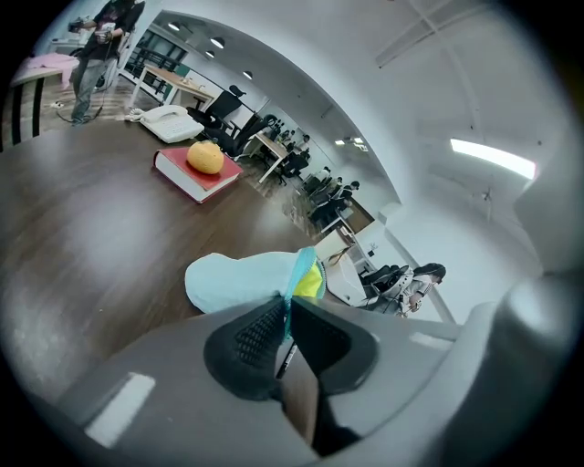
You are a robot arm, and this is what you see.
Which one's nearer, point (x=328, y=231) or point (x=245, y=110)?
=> Point (x=245, y=110).
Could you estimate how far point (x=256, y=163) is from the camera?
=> 3.39 meters.
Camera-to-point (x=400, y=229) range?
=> 2.56 meters.
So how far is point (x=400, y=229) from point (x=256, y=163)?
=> 3.86 meters.
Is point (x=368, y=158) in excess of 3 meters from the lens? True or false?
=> True.
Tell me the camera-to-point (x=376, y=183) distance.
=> 3.74 meters.
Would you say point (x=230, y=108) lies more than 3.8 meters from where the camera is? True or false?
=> False.
